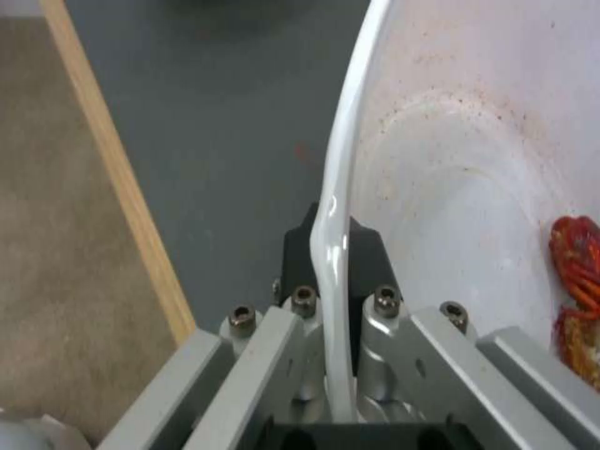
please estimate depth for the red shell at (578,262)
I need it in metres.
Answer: 0.170
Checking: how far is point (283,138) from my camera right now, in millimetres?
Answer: 244
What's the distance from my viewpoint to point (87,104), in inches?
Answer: 9.0
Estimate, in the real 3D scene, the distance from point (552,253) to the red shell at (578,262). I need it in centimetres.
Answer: 1.2
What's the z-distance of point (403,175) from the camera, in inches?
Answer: 6.7
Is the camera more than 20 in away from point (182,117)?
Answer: No.
